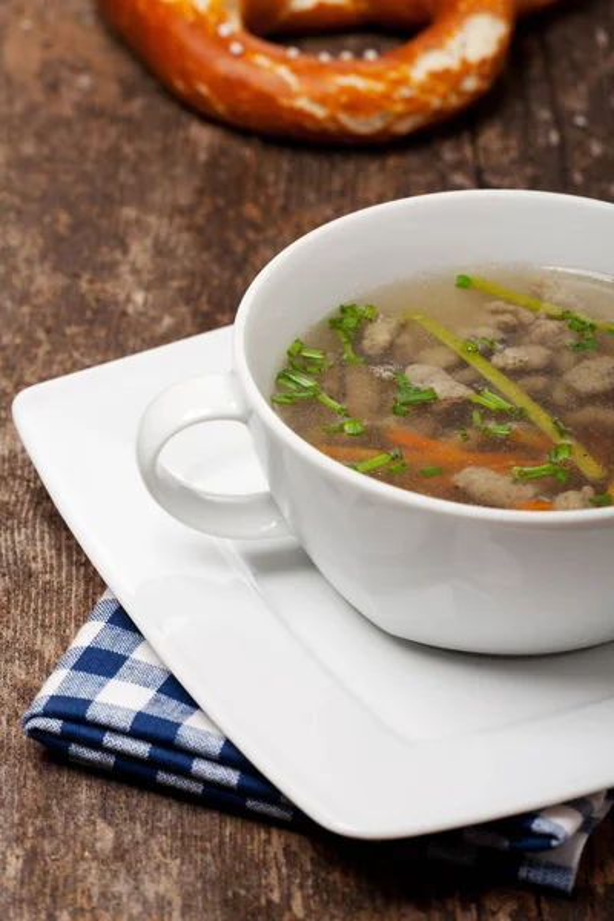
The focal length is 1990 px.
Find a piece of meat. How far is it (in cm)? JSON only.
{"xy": [493, 487], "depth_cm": 47.6}
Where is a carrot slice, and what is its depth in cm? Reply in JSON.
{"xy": [448, 450], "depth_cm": 48.9}
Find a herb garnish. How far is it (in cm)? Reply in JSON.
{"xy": [350, 327], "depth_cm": 53.7}
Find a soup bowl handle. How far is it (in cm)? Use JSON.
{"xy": [183, 493], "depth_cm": 49.5}
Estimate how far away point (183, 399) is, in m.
0.482
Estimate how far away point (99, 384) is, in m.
0.560
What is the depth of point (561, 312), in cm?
54.4
